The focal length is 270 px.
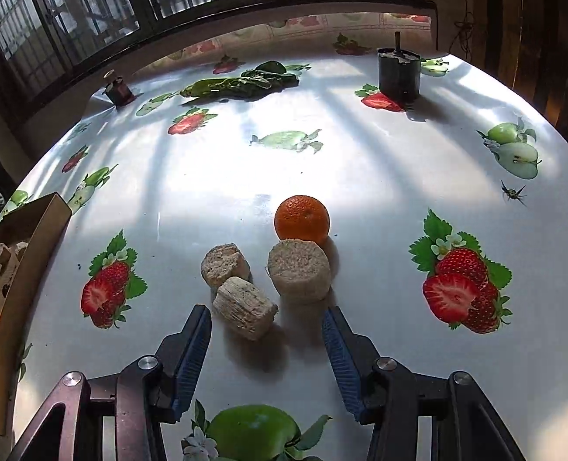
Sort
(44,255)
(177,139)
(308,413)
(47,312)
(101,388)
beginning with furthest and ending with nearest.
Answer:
(177,139), (44,255), (47,312), (308,413), (101,388)

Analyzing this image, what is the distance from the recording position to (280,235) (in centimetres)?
16.7

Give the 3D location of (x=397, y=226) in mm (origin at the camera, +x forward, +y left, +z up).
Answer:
(177, -80, 4)

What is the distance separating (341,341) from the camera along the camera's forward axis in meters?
0.090

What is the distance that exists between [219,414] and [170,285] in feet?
0.317

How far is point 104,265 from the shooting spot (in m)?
0.199

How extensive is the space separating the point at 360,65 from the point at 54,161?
25.76 inches

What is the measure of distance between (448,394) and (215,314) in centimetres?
13.6

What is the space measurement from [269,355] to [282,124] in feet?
0.789

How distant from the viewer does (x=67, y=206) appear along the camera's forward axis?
0.257m

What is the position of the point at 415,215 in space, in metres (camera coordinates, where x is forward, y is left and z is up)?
(0.181, -0.097, 0.012)

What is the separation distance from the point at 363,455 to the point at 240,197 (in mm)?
203

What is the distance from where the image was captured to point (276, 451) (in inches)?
4.01

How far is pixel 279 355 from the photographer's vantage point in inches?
5.38

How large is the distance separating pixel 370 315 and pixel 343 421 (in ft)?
0.201

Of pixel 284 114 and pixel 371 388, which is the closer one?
pixel 371 388

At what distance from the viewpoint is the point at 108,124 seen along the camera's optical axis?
17.74 inches

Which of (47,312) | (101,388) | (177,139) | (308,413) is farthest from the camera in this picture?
(177,139)

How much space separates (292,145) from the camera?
257mm

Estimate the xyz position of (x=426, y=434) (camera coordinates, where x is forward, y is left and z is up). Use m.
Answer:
(0.093, -0.076, -0.103)

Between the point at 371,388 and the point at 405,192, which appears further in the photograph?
the point at 405,192

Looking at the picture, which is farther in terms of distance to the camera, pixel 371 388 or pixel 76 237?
pixel 76 237

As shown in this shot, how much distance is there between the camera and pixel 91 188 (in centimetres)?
29.0
